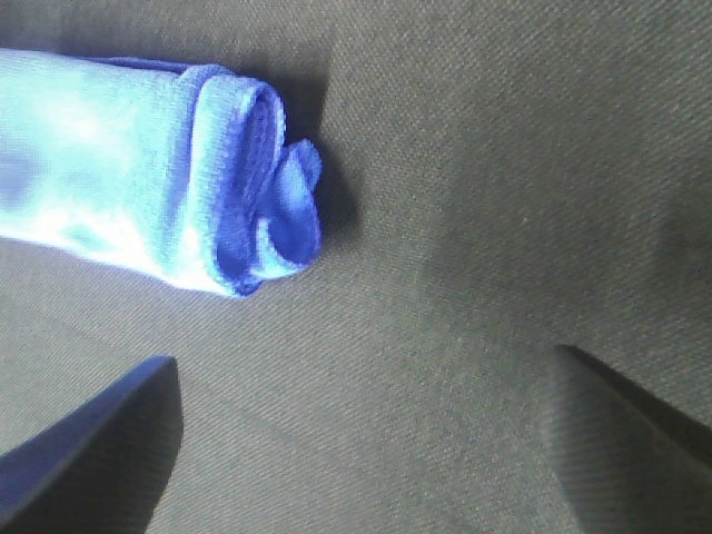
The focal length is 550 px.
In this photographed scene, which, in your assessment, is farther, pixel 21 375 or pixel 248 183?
pixel 21 375

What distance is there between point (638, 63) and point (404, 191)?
0.245ft

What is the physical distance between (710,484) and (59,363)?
303 millimetres

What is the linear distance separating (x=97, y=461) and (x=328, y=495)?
5.99 inches

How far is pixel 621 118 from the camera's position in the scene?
0.503 feet

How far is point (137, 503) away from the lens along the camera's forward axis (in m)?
0.098

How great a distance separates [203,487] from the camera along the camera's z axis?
254 mm

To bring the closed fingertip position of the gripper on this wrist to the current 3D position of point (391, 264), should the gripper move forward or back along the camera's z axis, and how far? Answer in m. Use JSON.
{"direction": "forward", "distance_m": 0.069}

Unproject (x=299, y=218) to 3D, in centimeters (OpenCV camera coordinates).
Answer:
(-1.9, -1.0, 18.7)

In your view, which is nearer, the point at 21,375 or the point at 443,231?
the point at 443,231

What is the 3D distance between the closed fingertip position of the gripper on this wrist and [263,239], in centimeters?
7.2

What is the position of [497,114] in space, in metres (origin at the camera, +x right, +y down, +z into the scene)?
(0.043, -0.040, 0.168)

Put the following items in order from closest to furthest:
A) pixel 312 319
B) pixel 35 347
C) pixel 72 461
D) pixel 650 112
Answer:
pixel 72 461 → pixel 650 112 → pixel 312 319 → pixel 35 347

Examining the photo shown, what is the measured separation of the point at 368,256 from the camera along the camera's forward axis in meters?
0.193

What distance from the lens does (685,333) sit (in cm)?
15.2

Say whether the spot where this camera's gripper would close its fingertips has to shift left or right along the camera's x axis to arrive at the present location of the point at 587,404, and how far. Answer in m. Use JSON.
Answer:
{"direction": "right", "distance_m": 0.041}

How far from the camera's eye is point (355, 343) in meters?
0.201

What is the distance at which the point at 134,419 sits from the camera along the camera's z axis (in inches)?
3.80

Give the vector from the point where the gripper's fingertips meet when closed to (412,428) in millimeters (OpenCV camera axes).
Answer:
(20, 33, 77)

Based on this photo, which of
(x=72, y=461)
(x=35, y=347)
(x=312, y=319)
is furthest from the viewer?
(x=35, y=347)

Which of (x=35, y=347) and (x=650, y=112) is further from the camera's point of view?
(x=35, y=347)

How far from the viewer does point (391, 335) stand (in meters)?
0.193

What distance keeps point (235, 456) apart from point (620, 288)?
17.1 centimetres

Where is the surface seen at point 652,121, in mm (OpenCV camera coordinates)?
(79, -34, 150)

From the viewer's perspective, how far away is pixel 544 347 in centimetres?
17.1

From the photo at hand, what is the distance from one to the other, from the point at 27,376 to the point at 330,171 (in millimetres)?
231

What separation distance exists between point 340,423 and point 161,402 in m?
0.115
